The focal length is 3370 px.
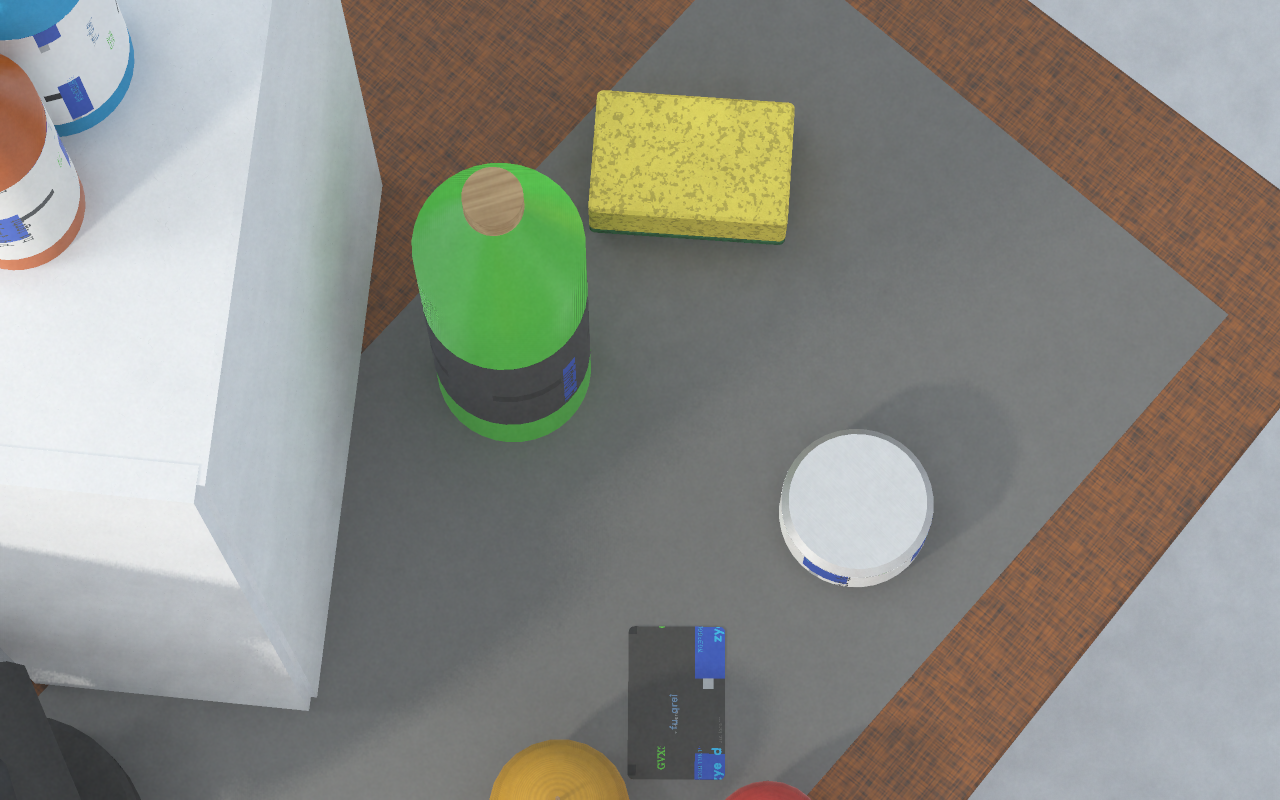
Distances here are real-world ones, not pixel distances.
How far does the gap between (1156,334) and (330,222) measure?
1.651ft

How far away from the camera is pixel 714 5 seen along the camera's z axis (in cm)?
198.1

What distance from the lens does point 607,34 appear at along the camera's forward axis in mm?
1977

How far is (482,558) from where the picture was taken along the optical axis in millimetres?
1896

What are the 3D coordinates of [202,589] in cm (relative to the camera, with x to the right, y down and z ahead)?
(-20.3, 8.8, 155.9)

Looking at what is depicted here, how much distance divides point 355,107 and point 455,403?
0.630 feet

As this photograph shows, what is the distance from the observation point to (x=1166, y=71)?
104.10 inches

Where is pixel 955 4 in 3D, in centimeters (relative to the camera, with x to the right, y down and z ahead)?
(18.6, -23.3, 198.3)

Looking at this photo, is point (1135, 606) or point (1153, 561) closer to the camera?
point (1153, 561)

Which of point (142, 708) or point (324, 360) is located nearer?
point (324, 360)

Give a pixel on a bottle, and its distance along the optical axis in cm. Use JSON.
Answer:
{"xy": [505, 299], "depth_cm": 167.3}

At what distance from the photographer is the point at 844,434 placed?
1879mm

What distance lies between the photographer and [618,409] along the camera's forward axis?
1918mm

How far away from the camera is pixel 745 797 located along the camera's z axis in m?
1.812

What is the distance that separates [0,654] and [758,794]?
413 mm

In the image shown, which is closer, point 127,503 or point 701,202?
point 127,503

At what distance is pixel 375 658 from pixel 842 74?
0.437 metres

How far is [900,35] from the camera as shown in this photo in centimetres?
197.8

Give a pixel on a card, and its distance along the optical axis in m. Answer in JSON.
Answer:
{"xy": [676, 703], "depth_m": 1.874}
